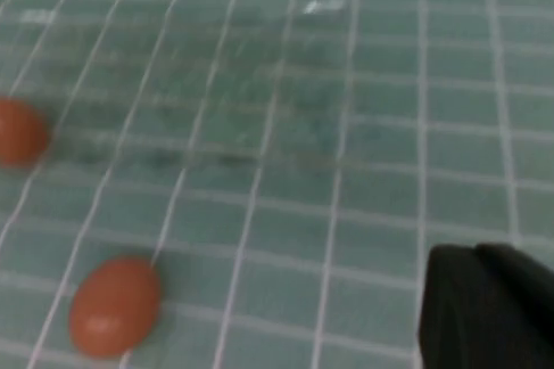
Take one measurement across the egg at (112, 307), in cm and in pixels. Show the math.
Physical span ≈ 4.4 cm
Edges: (71, 307), (158, 307)
Span in pixels = 158 - 71 = 87 px
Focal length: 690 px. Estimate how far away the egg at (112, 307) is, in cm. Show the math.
Distance = focal length * physical span / span in pixels = 690 * 4.4 / 87 = 34.9 cm
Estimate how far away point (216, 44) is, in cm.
50.8
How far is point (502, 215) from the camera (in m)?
0.386
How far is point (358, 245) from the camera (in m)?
0.385
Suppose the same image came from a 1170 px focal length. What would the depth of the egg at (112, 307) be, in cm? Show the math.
Distance = focal length * physical span / span in pixels = 1170 * 4.4 / 87 = 59.2 cm
